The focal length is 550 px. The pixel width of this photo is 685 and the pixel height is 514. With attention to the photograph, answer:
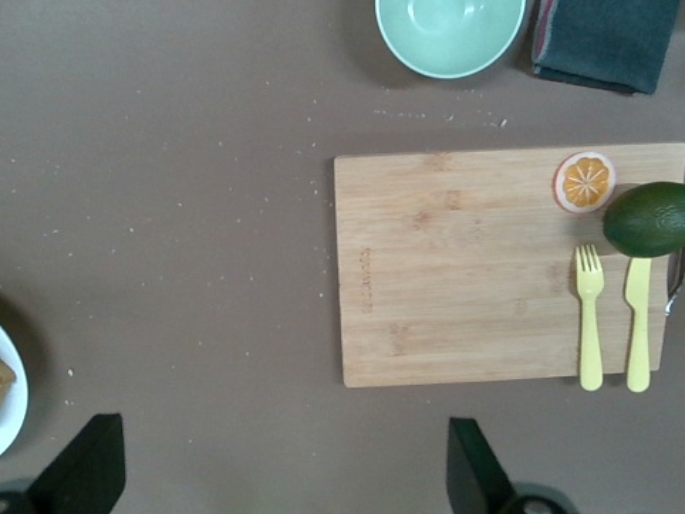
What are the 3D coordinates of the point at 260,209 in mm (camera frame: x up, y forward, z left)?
(46, 526, 79)

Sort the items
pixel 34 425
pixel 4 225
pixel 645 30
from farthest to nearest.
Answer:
pixel 34 425 → pixel 4 225 → pixel 645 30

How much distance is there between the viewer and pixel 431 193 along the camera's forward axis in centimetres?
51.2

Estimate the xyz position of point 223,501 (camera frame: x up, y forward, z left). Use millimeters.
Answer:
(-277, 629, 135)

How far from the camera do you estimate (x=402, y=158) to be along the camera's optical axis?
50.3cm

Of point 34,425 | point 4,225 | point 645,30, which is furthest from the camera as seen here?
point 34,425

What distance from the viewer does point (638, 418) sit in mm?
610

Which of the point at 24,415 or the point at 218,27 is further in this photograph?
the point at 24,415

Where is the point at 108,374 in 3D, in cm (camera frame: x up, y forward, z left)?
(-12.3, 57.5, 24.6)

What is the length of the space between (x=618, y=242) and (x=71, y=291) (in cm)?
52.3

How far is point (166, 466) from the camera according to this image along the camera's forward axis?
0.612m

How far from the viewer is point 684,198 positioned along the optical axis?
463 millimetres

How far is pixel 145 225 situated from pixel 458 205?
30.0cm

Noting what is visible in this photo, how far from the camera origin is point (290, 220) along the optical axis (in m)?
0.530

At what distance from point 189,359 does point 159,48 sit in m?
0.308

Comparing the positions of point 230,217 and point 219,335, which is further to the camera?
point 219,335

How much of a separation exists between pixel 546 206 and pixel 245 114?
294 mm

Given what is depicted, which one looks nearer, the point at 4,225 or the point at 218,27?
the point at 218,27

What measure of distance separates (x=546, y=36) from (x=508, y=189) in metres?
0.137

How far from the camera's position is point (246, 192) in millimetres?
520

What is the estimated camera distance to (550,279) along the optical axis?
1.778 ft

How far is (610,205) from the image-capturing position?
0.506 m

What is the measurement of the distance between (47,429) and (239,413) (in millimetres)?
211
